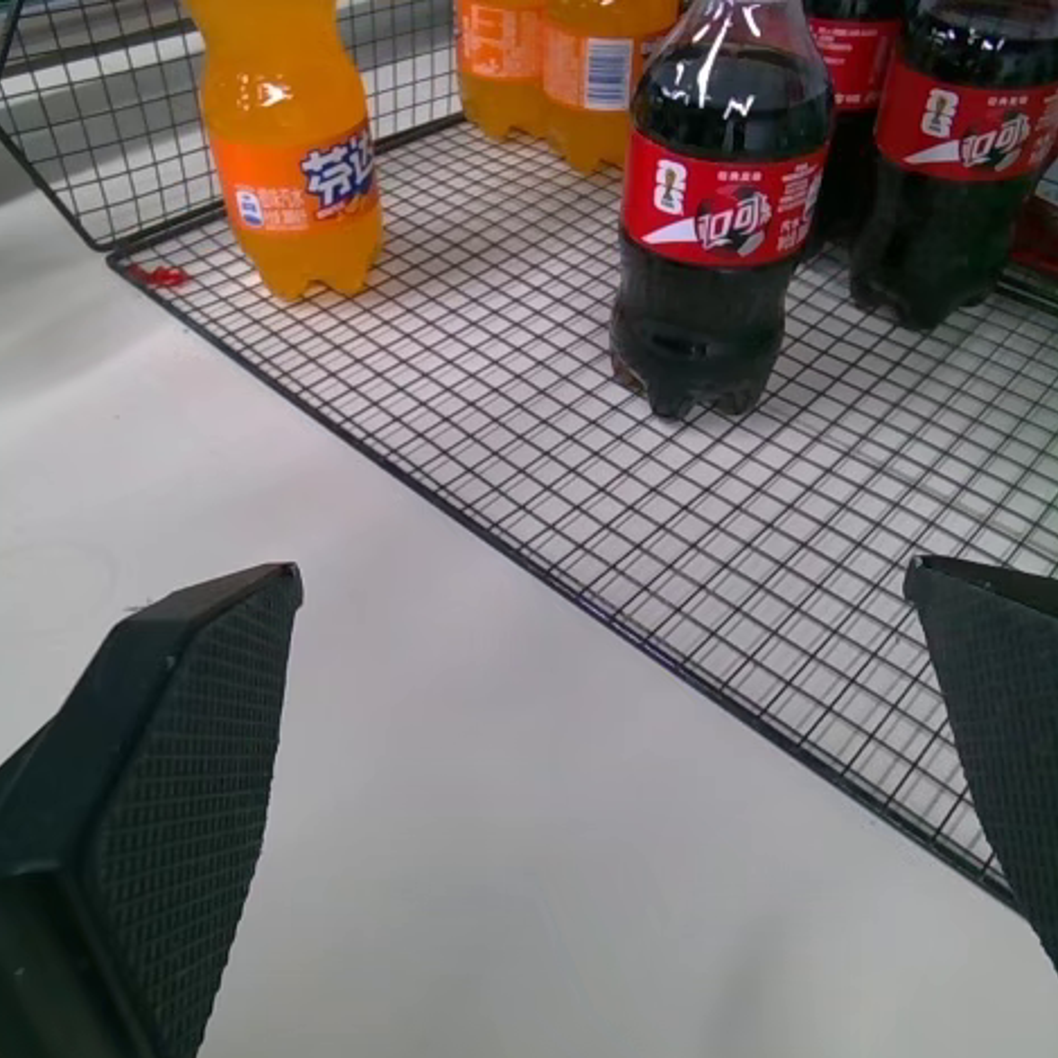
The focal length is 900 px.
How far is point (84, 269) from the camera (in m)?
0.38
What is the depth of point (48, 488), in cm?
29.0
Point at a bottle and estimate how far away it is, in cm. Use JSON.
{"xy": [732, 111], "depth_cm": 24.8}
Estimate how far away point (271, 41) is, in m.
0.30
